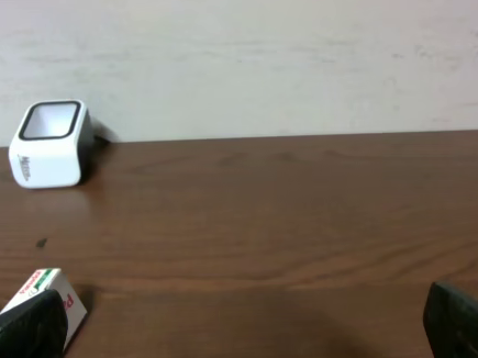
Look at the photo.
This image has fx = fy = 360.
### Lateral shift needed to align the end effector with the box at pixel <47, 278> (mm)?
Left 143 mm

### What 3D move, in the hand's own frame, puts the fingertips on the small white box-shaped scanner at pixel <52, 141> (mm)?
Left 245 mm, then down 64 mm, then forward 372 mm

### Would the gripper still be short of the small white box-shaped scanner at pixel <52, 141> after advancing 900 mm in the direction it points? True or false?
False

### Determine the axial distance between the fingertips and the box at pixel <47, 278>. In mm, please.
140 mm

